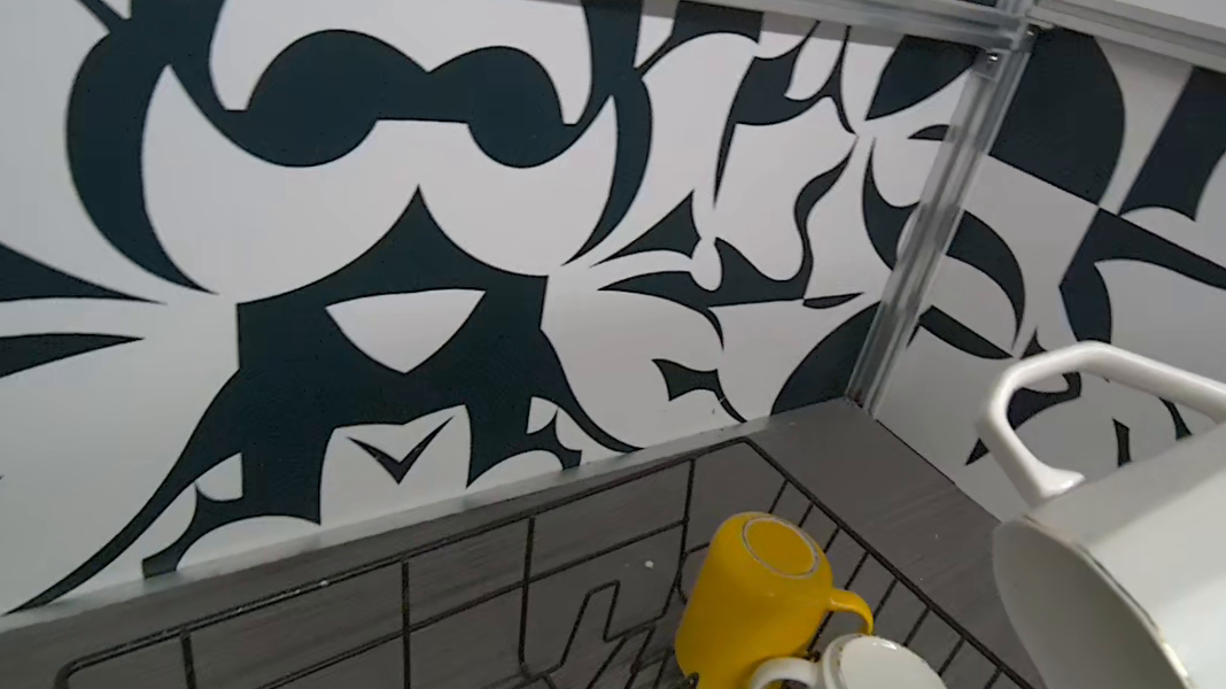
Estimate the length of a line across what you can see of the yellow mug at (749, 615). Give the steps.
True span ≈ 11.8 cm
Endpoints: (682, 670), (825, 554)
Span in the image = sqrt((825 - 682)^2 + (670 - 554)^2) = 184 px
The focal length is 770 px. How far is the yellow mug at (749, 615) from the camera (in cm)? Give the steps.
Distance = focal length * true span / span in the image = 770 * 11.8 / 184 = 49.4 cm
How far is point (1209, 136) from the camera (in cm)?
67.6
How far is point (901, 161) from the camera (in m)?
0.822
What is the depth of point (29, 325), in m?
0.433
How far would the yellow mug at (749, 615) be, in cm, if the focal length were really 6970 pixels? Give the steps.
Distance = focal length * true span / span in the image = 6970 * 11.8 / 184 = 447.0 cm
